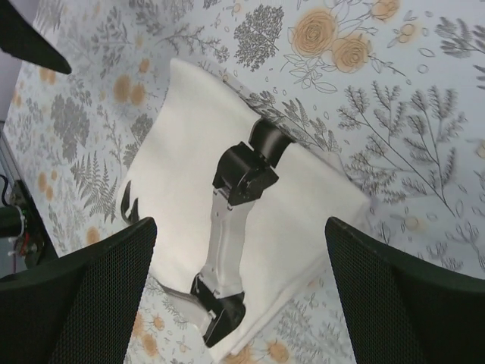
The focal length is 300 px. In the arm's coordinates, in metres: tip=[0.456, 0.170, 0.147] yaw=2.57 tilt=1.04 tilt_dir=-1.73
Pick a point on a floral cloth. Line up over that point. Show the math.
Floral cloth: pixel (373, 81)
Going straight down, the gripper lands at: (313, 214)
Offset right in the image ≈ 0.041 m
Offset up in the image ≈ 0.103 m
Image right, in the arm's axes = (cos(yaw), sin(yaw)) = (cos(2.57), sin(2.57)) = (-0.841, 0.541)
Image up, in the arm's axes = (-sin(yaw), cos(yaw)) = (-0.541, -0.841)
Move = offset right × image right + offset up × image up = 0.041 × (-0.841, 0.541) + 0.103 × (-0.541, -0.841) = (-0.090, -0.064) m
New position = tip + move = (0.456, 0.170) + (-0.090, -0.064) = (0.366, 0.106) m
Distance to move = √((-0.090)² + (-0.064)²) = 0.110 m
Lined up before moving (within 0.02 m)? 0.110 ≥ 0.02, so no
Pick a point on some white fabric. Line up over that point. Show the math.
White fabric: pixel (204, 119)
Going straight down, the gripper lands at: (313, 214)
Offset right in the image ≈ -0.117 m
Offset up in the image ≈ 0.093 m
Image right, in the arm's axes = (cos(yaw), sin(yaw)) = (cos(2.57), sin(2.57)) = (-0.841, 0.541)
Image up, in the arm's axes = (-sin(yaw), cos(yaw)) = (-0.541, -0.841)
Move = offset right × image right + offset up × image up = -0.117 × (-0.841, 0.541) + 0.093 × (-0.541, -0.841) = (0.048, -0.142) m
New position = tip + move = (0.456, 0.170) + (0.048, -0.142) = (0.504, 0.028) m
Distance to move = √(0.048² + (-0.142)²) = 0.150 m
Lined up before moving (within 0.02 m)? 0.150 ≥ 0.02, so no
